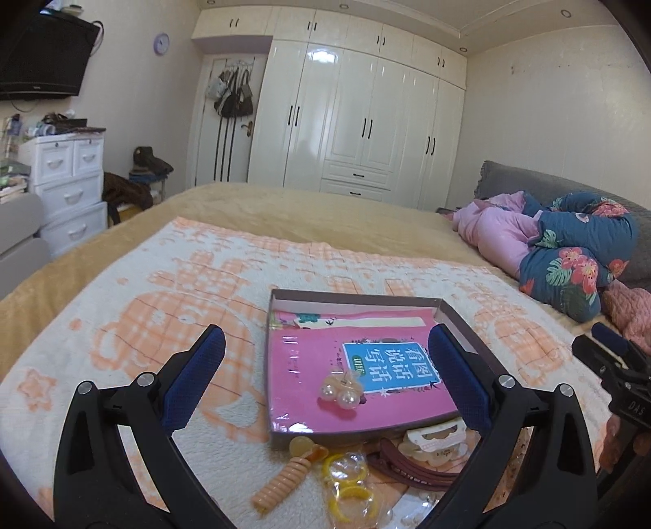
Which lies at a shorter distance from the camera: the shallow brown cardboard tray at (x=285, y=442) or the spot at (x=494, y=157)?
Answer: shallow brown cardboard tray at (x=285, y=442)
What's the distance to the spot at (x=360, y=455) from the camera position? Give it in m.
Answer: 0.17
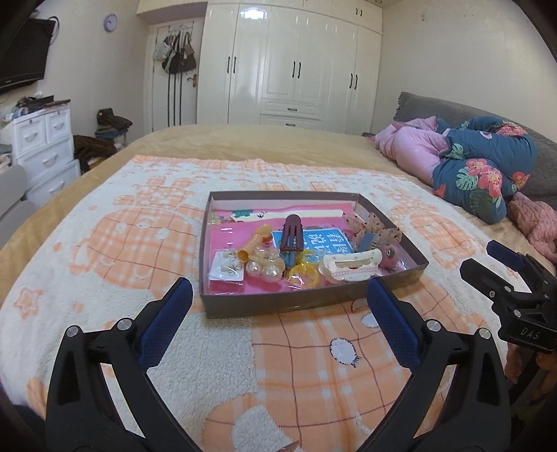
Which lies at a shorter distance from the camera: the shallow box at (x=313, y=304) or the blanket at (x=104, y=243)?
Answer: shallow box
What's the distance to the spot at (x=367, y=332) from the camera position? Give it in m.
Answer: 0.20
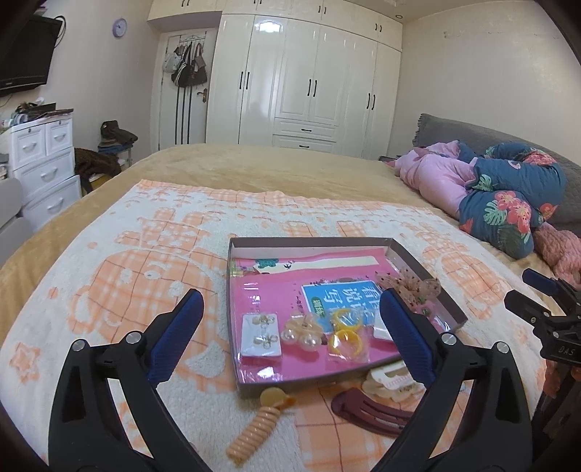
Which lies at a shorter distance from the camera: the tray at (x=308, y=243) or the bead clip at (x=303, y=332)?
Answer: bead clip
What's the distance to the earring card at (x=262, y=334) from the camera position? Give it in m.
Answer: 0.21
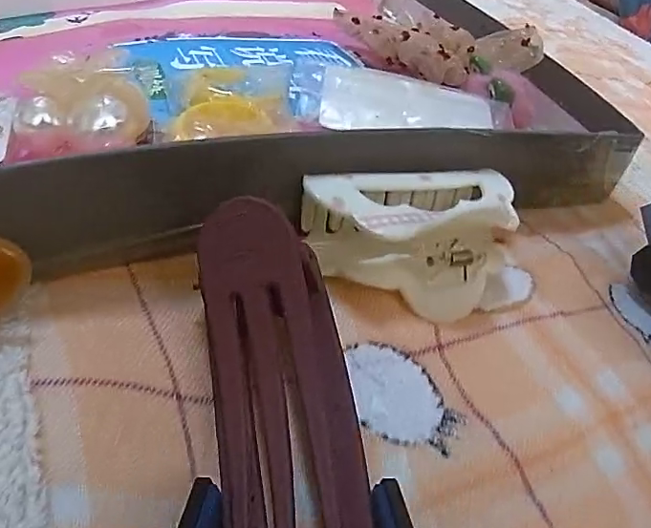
Which lies at a shorter distance from the camera: the fleecy orange-and-white blanket at (x=532, y=439) or the spot at (x=506, y=524)?
Answer: spot at (x=506, y=524)
What's the distance to the spot at (x=470, y=192) from the camera position? Give it in m.
Answer: 0.19
